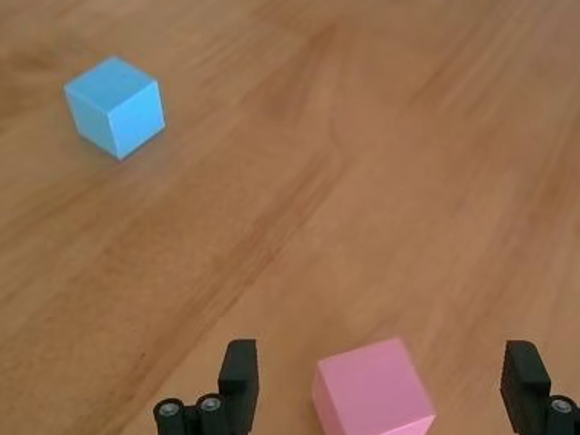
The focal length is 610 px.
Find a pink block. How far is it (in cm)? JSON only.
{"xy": [375, 403], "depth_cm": 19.4}
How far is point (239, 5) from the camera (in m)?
0.39
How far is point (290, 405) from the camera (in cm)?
22.2
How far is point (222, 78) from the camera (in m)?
0.34
